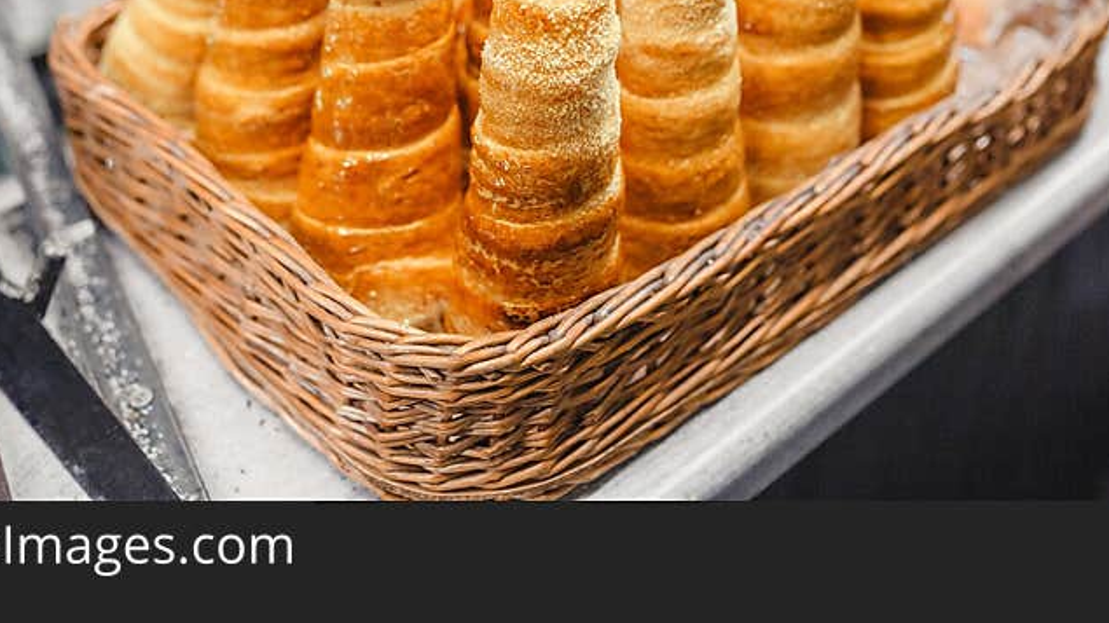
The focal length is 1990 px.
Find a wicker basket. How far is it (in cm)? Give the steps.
Position in the image: (610, 335)
Edge pixels: (208, 335), (1073, 135)
Size in the image = sqrt((1073 - 208)^2 + (335 - 135)^2) = 888 px
Real size ≈ 40.6 cm
Depth = focal length * real size / size in the image = 1990 * 40.6 / 888 = 91.0 cm
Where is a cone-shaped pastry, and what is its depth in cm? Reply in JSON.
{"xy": [388, 98], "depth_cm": 88.3}
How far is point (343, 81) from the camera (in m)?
0.883
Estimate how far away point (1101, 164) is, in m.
1.100
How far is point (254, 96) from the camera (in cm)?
92.2
